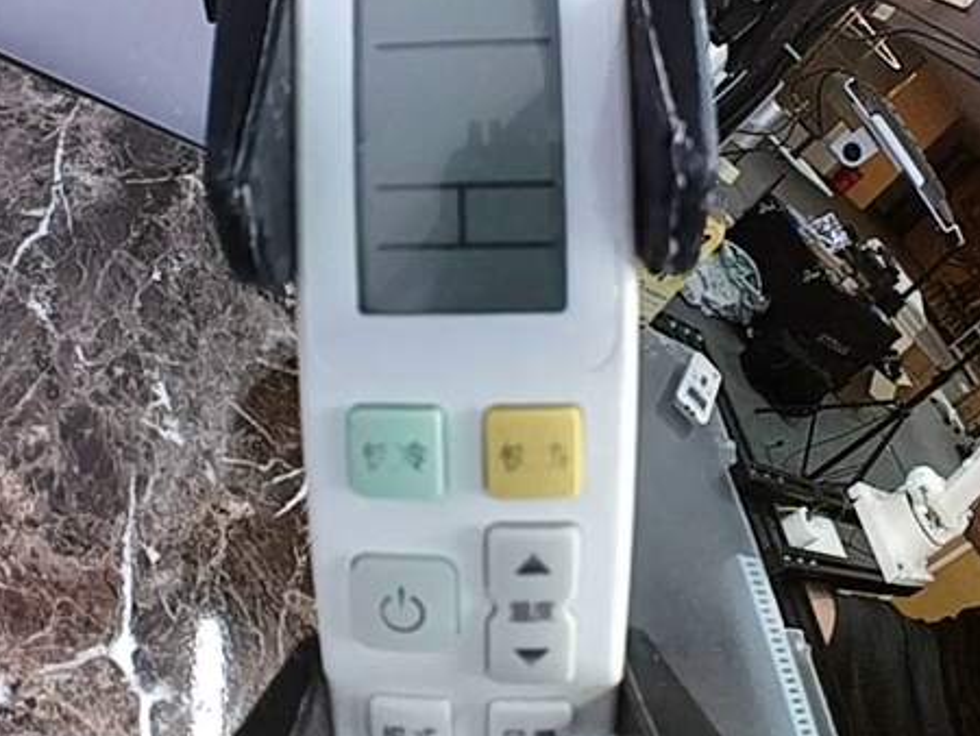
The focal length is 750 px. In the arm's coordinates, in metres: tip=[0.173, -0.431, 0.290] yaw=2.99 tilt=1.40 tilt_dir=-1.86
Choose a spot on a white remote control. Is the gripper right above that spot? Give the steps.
White remote control: at (467, 288)
Where the gripper would land: (474, 666)
Gap right in the image ≈ -0.031 m
Gap up in the image ≈ 0.017 m
Image right, in the arm's axes = (cos(yaw), sin(yaw)) = (cos(2.99), sin(2.99)) = (-0.989, 0.151)
Image up, in the arm's axes = (-sin(yaw), cos(yaw)) = (-0.151, -0.989)
Move = gap right × image right + gap up × image up = -0.031 × (-0.989, 0.151) + 0.017 × (-0.151, -0.989) = (0.028, -0.021) m
New position = tip + move = (0.173, -0.431) + (0.028, -0.021) = (0.201, -0.452) m
Length of the move = √(0.028² + (-0.021)²) = 0.035 m
Lined up (within 0.02 m)? 0.035 ≥ 0.02, so no
